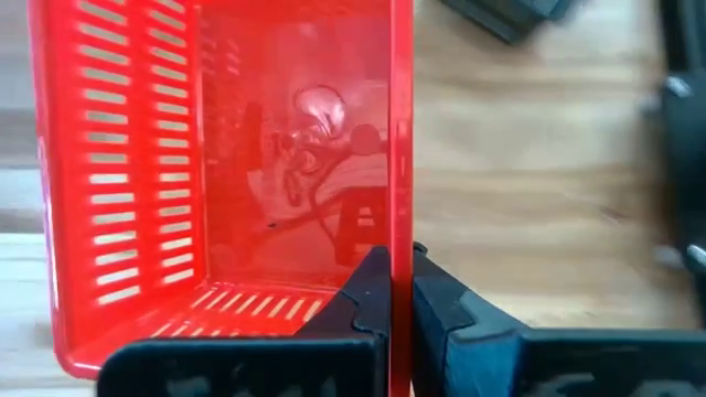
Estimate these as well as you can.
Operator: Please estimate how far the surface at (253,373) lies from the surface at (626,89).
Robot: About 311 mm.
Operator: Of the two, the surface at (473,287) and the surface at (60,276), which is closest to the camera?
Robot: Closer: the surface at (60,276)
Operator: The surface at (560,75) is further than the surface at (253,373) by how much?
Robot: My estimate is 220 mm.
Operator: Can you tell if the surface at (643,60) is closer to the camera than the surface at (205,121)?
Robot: No.
